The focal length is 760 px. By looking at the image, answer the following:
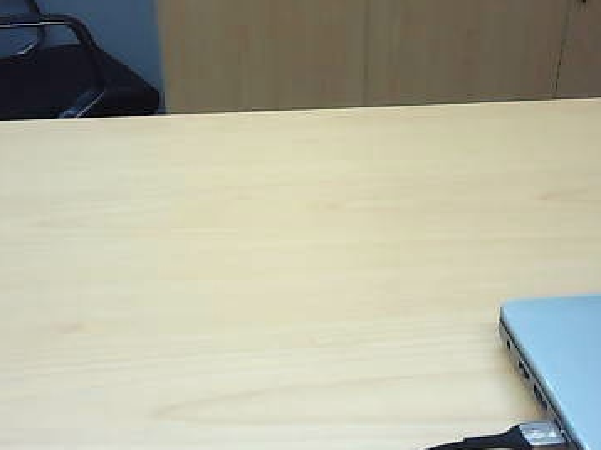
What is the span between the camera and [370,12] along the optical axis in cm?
188.3

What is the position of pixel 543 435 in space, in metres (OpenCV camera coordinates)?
(0.100, 0.086, 0.314)

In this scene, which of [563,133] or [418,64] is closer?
[563,133]

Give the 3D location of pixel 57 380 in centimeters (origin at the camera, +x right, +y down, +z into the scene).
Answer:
(-11.8, 7.5, 37.3)

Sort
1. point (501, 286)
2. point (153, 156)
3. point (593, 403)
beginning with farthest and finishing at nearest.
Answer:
point (153, 156)
point (501, 286)
point (593, 403)

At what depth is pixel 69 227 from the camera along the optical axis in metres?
0.52

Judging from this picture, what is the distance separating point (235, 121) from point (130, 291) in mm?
295

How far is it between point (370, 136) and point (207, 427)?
0.38 meters

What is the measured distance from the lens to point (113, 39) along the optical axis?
7.736ft

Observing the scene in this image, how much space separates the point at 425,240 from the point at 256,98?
1519 mm

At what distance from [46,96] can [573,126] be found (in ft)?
5.01

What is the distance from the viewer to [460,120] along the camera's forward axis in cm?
70.1

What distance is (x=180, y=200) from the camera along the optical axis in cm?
55.2

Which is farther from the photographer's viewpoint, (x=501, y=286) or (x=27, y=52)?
(x=27, y=52)

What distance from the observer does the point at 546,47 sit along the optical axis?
1.97 meters

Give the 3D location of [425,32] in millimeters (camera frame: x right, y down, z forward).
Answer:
(316, -486, 1919)

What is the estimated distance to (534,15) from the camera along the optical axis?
6.318ft

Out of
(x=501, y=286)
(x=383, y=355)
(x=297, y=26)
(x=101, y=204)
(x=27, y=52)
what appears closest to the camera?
(x=383, y=355)

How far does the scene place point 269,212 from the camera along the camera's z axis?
533 mm

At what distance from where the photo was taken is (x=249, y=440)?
0.33 metres

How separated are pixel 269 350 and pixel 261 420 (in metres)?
0.05

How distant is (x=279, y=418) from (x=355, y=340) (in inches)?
2.75

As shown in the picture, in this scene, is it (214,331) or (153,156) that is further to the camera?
(153,156)
